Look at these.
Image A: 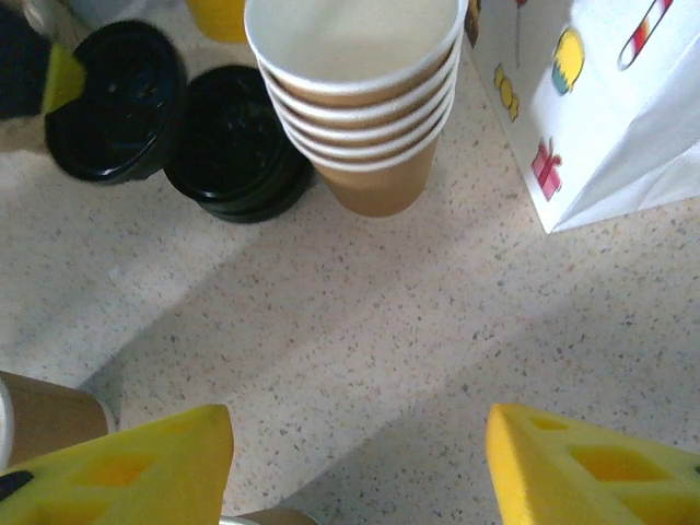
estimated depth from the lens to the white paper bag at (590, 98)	19 cm
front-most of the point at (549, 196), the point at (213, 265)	the point at (549, 196)
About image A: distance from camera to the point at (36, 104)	20 cm
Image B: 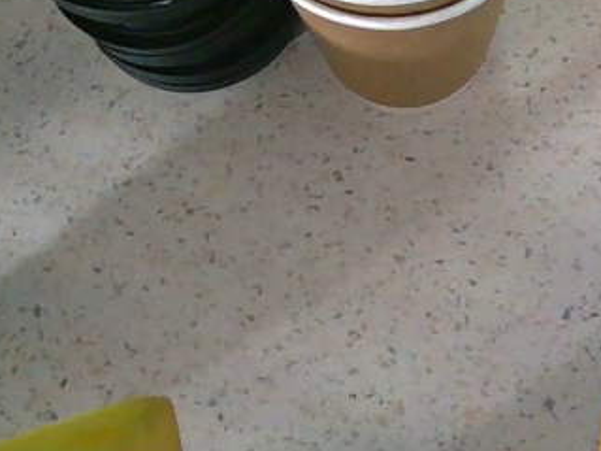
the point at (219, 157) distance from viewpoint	30 cm
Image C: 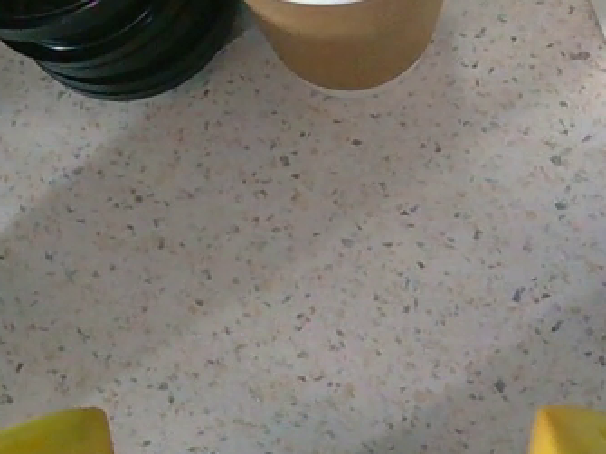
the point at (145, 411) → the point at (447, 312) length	11 cm
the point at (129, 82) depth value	26 cm
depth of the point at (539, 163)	26 cm
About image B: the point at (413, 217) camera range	27 cm
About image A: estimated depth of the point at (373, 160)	20 cm
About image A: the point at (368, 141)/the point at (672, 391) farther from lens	the point at (672, 391)
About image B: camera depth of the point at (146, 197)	30 cm
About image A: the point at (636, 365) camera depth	24 cm
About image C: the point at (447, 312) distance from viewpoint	25 cm
